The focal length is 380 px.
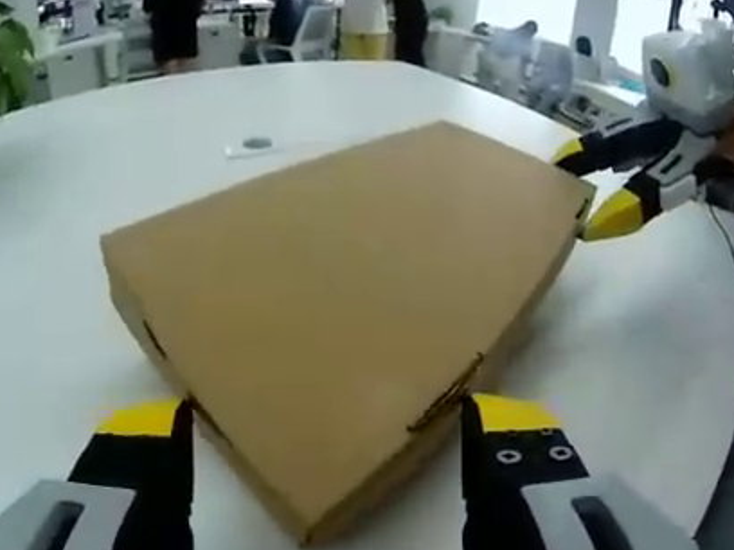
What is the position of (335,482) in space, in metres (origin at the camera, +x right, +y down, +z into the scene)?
(-0.007, 0.055, 0.090)

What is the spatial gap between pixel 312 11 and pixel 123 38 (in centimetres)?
146.3

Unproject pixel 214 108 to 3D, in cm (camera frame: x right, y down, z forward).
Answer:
(-26.1, -28.6, 57.5)

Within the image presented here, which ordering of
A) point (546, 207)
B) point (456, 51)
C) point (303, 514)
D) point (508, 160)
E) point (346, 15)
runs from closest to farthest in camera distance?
1. point (303, 514)
2. point (546, 207)
3. point (508, 160)
4. point (346, 15)
5. point (456, 51)

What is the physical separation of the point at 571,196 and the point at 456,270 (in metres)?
0.141

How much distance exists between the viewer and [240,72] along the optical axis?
32.32 inches

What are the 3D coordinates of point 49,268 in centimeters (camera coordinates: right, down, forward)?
(-26.8, 0.3, 24.1)

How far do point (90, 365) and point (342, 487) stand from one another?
0.194m

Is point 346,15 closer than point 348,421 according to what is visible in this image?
No

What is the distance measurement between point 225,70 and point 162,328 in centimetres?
96.8

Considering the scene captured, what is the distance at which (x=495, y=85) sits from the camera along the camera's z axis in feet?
12.133

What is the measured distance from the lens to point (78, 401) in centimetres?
16.8

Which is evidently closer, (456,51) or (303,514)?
(303,514)

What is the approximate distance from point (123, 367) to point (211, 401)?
143 mm

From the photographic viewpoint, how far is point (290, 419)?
0.324 feet

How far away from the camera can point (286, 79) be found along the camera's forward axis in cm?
77.1

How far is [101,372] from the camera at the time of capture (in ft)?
0.616

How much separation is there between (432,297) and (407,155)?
13.1 centimetres

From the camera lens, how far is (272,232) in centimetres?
16.1

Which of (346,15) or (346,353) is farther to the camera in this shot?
(346,15)

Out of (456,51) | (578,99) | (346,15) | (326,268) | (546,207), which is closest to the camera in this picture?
(326,268)

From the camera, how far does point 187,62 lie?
2169mm

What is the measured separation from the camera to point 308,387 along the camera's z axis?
0.107m
